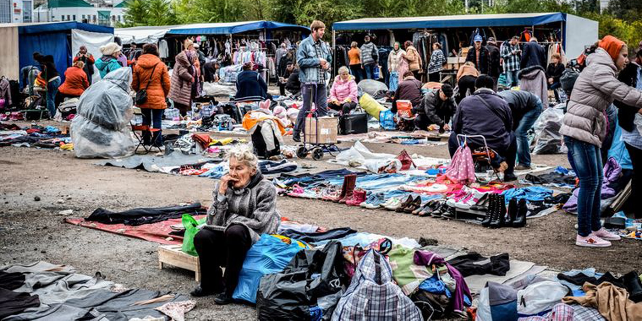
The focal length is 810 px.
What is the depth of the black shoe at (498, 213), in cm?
815.6
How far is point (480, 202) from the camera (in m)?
8.367
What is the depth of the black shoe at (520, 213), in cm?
818.8
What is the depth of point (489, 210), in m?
8.227
